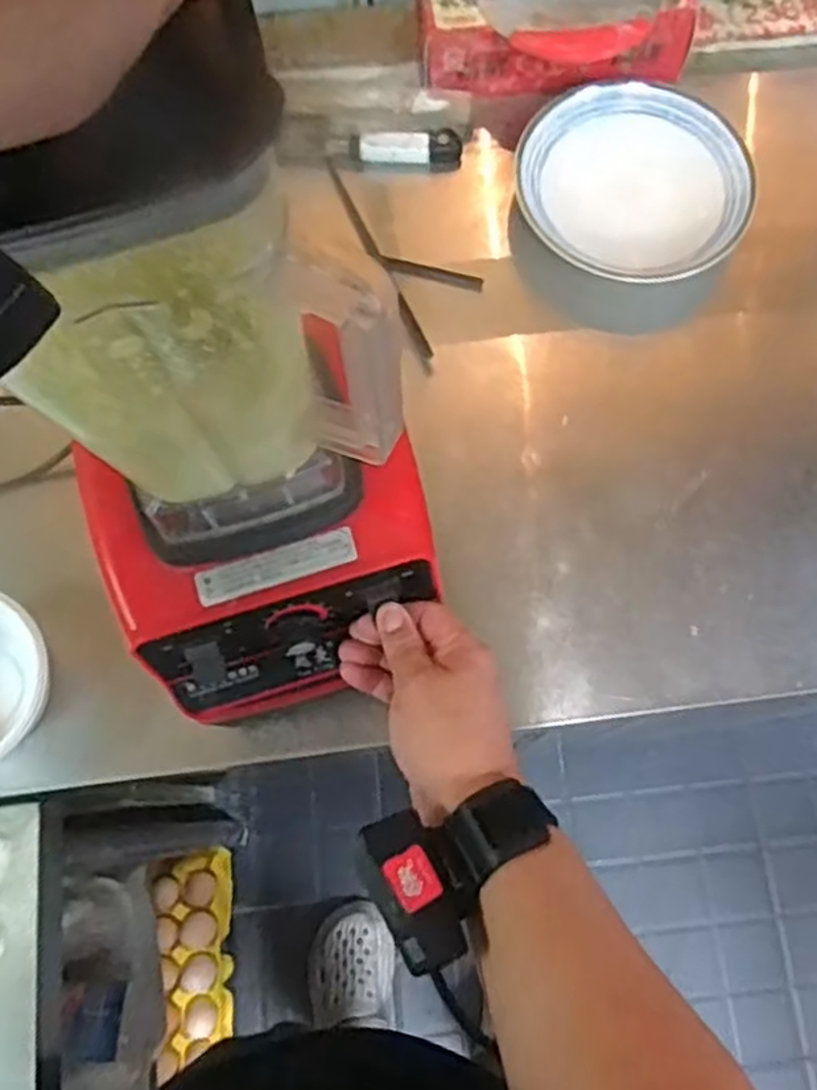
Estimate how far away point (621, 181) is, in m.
0.70
